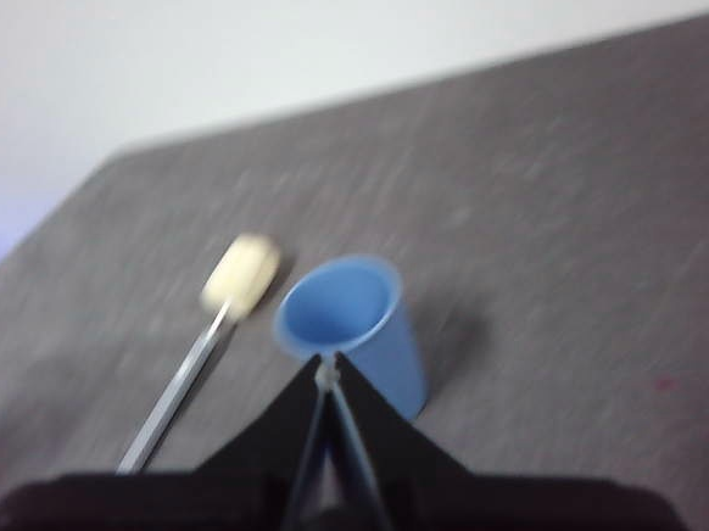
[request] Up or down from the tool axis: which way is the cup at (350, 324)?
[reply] Down
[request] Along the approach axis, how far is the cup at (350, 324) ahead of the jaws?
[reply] 249 mm
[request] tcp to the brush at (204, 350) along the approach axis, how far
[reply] 341 mm
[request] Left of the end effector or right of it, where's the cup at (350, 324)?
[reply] Right
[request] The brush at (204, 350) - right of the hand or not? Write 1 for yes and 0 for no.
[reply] 0
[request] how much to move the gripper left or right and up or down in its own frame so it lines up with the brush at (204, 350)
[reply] 118 mm left, then 195 mm down
